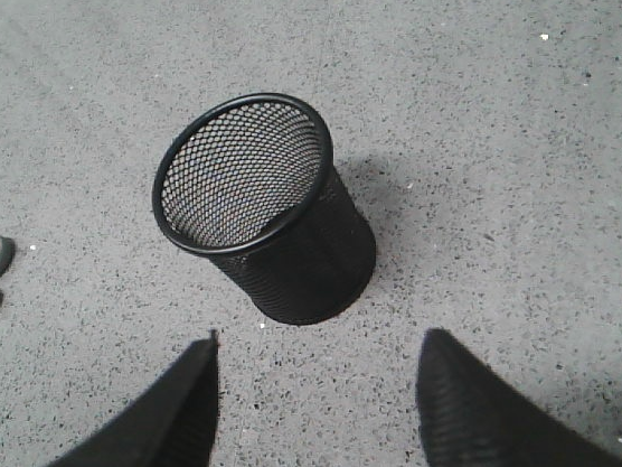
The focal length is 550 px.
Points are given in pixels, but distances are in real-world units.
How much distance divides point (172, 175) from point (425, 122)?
6.49 inches

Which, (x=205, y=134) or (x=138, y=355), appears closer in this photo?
(x=205, y=134)

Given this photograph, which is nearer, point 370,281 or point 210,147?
point 210,147

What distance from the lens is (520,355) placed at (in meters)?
0.257

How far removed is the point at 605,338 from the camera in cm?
24.7

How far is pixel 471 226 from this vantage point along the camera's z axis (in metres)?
0.298

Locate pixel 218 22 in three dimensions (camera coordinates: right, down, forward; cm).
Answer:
(-8.1, -18.4, 48.1)

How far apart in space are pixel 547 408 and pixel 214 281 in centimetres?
19.7

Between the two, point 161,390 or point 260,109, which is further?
point 260,109

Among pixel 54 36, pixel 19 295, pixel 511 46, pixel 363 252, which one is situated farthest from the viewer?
pixel 54 36

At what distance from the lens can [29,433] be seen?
33.4 cm

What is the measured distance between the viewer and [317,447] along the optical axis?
0.269 metres

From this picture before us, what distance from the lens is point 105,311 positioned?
1.183 feet

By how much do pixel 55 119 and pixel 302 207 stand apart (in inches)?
14.27

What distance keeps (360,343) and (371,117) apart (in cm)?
15.6

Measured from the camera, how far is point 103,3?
1.871ft

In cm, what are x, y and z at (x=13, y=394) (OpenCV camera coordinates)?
(-18.7, 10.1, 35.3)

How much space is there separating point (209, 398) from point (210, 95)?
365 mm

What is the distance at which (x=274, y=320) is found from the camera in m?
0.312

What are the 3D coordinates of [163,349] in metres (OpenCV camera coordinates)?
(-0.087, 0.069, 0.329)

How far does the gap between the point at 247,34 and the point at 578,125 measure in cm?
27.5

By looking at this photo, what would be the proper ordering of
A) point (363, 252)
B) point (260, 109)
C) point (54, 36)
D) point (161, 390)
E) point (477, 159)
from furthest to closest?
point (54, 36) > point (477, 159) > point (363, 252) > point (260, 109) > point (161, 390)

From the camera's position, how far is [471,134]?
0.328m
